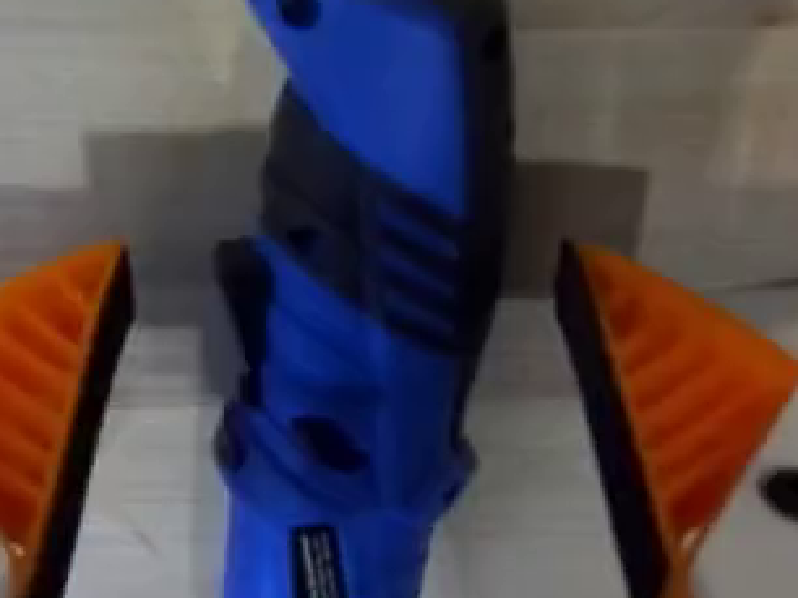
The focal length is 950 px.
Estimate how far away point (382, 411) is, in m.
0.18
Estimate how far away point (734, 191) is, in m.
0.21
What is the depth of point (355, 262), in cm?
17.1
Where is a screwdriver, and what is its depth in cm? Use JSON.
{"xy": [369, 293], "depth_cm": 17.3}
